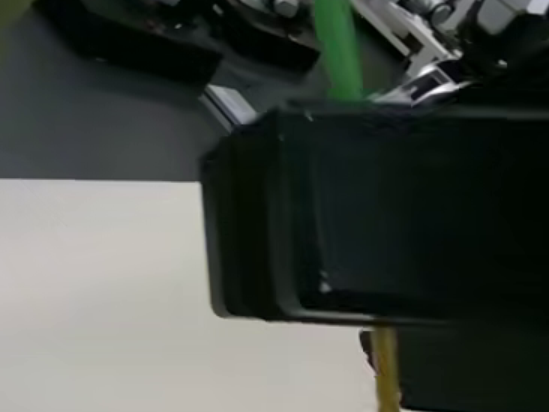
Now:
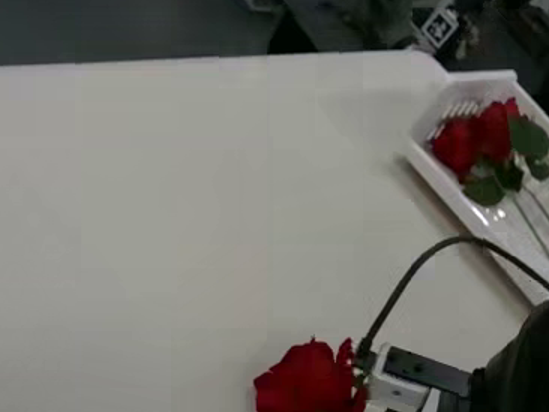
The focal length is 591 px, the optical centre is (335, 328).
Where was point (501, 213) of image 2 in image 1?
hidden
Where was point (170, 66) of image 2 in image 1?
[118, 188]
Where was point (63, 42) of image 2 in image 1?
[50, 176]
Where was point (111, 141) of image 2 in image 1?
[14, 273]
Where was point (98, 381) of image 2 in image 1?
out of view
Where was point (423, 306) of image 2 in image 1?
out of view
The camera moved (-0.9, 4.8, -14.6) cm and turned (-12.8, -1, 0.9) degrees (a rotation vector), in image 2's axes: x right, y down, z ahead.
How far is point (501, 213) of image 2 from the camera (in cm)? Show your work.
In image 1: hidden, so can't triangulate
Depth by eye ≈ 86.7 cm
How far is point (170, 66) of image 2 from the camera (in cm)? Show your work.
In image 1: (118, 188)
Lens distortion: small
Corrected for the turn = (118, 188) rotated by (12.8, 1, -0.9) degrees = (109, 43)
Disparity in x = 109 - 170 = -61 px
Pixels from centre = 109 - 335 = -226 px
Depth = (focal length * move right - pixels from centre * move ahead) / disparity = (591 * (-0.9) - (-226) * (-14.6)) / (-61) = (-531.9 - 3299.6) / (-61) = -3831.5 / (-61) = 62.8 cm
